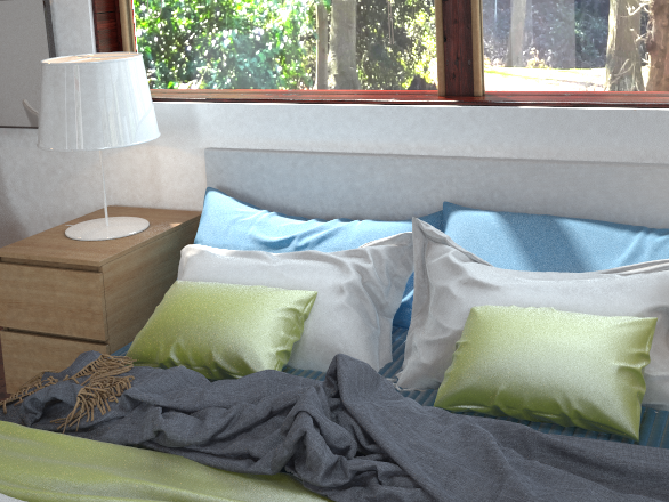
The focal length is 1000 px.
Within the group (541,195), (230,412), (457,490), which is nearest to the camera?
(457,490)

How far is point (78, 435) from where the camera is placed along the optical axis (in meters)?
2.36

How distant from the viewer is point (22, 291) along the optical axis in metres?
3.22

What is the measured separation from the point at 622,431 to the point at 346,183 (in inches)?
53.3

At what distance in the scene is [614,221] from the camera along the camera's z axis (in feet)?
9.67

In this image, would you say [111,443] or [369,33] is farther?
[369,33]

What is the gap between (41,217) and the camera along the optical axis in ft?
12.9

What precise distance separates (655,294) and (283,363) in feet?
3.12

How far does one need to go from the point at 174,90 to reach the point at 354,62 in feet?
2.47

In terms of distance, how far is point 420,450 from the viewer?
1.98m

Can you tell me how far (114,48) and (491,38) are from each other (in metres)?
1.46

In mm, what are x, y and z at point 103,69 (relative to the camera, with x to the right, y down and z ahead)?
(-732, -576, 3110)

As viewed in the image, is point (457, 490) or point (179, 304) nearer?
point (457, 490)

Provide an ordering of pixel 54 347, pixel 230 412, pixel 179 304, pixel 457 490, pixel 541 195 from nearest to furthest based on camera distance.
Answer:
pixel 457 490 < pixel 230 412 < pixel 179 304 < pixel 541 195 < pixel 54 347

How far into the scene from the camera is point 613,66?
9.80 feet

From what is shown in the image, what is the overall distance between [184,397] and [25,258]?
115cm

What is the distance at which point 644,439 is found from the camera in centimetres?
226

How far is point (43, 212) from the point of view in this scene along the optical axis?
394 centimetres

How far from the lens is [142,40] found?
3.68m

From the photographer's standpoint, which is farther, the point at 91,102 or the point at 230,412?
the point at 91,102

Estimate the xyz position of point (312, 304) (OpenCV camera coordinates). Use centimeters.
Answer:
(-6, 14, 276)

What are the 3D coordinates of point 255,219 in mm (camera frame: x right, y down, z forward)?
(-255, -104, 3224)

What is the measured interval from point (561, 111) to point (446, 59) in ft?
1.46
